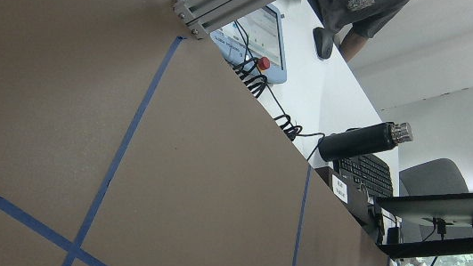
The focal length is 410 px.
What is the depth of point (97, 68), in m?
0.49
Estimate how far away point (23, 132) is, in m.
0.40
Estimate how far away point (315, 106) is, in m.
1.18
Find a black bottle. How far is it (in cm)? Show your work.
Position in the image: (381, 137)
Opposite edges: (319, 150), (410, 131)
Size in pixels = sqrt((410 - 319)^2 + (150 - 131)^2) = 93 px
True size ≈ 22.6 cm
Distance = focal length * true size / size in pixels = 410 * 22.6 / 93 = 99.6 cm
